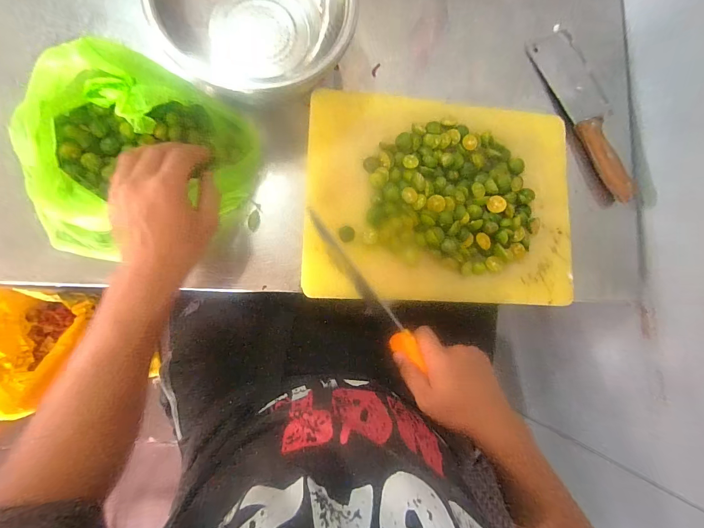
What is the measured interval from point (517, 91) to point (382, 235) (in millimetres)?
342

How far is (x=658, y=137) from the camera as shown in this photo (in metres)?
0.543

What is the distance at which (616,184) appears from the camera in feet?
1.721

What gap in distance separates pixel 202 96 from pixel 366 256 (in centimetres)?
30.6

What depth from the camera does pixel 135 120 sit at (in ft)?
1.302

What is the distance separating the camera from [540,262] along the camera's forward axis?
1.613 feet

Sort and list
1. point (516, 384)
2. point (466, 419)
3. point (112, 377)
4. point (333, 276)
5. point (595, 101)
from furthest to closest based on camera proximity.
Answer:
point (516, 384), point (595, 101), point (333, 276), point (466, 419), point (112, 377)

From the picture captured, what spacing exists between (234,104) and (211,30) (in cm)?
9.8

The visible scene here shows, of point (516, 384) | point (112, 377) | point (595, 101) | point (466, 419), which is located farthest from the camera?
point (516, 384)

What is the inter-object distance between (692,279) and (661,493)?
1.096 feet

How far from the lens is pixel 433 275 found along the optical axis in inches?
18.51

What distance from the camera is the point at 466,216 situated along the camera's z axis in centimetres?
47.0

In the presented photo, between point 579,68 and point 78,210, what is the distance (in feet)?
2.488

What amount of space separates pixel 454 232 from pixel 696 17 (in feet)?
1.582

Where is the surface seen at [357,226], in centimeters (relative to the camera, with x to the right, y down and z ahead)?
(0.7, -5.2, 46.7)

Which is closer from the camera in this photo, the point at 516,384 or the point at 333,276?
the point at 333,276

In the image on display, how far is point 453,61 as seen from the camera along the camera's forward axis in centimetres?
55.0

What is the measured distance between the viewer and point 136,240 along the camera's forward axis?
30.6 cm

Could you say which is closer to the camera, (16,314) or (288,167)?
(288,167)

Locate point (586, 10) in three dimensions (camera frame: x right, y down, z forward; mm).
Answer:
(411, -444, 587)

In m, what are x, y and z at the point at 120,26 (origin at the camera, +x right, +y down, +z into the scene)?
(-0.334, -0.344, 0.484)

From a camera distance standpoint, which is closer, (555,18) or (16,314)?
(555,18)

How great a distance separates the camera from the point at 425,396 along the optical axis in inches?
14.56
